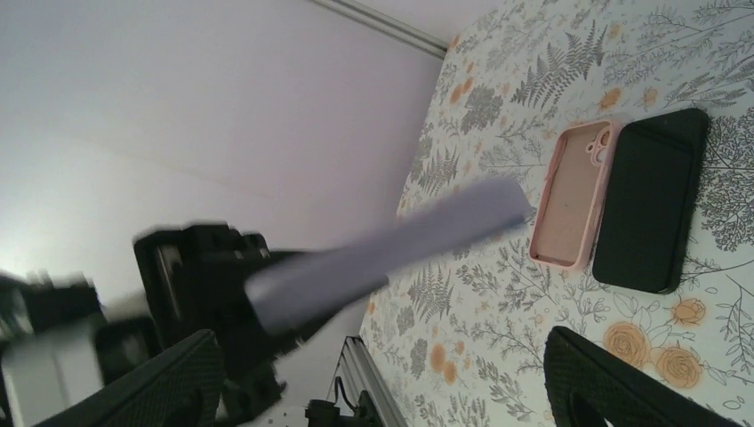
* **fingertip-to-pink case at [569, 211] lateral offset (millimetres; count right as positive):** +186
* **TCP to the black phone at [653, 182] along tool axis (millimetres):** 225
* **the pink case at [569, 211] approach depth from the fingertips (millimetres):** 289
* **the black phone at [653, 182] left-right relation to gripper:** right
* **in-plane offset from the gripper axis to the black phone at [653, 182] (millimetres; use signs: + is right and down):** +216, +36
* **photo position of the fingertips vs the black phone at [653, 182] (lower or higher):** lower
